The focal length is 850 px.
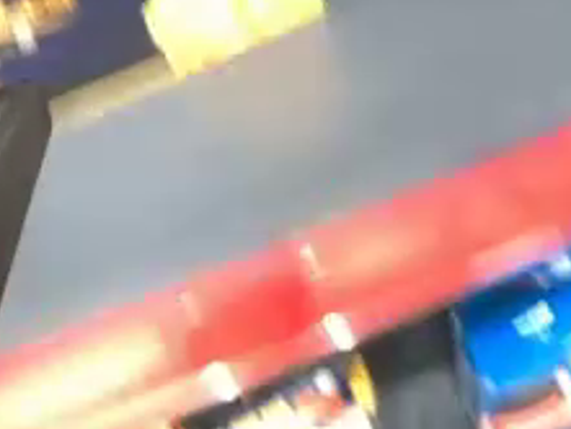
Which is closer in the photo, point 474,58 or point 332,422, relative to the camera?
point 474,58

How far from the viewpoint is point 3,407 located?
298 mm

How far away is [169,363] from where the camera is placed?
11.95 inches

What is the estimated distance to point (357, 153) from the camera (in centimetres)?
31.6

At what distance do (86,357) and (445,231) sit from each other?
5.21 inches

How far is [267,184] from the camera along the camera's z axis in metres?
0.315

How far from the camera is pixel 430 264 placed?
0.308 m

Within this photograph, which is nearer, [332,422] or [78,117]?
[78,117]

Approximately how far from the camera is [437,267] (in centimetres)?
30.8

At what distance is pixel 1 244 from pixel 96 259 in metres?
0.205

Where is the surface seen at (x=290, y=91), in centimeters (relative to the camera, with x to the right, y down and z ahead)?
(0.2, -4.9, 33.7)

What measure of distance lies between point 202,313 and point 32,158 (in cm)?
19.0

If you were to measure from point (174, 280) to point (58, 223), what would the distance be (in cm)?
5.5

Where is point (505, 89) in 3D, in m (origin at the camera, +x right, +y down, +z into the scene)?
(0.083, -0.048, 0.321)

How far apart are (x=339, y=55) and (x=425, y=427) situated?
400 mm

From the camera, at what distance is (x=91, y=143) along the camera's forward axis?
0.339 meters

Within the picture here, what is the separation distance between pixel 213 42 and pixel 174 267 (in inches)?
4.04

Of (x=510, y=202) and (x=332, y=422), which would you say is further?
(x=332, y=422)

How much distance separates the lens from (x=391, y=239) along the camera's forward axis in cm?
30.5

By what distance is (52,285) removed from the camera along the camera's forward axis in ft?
1.005

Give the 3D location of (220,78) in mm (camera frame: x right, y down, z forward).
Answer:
(-26, -55, 346)
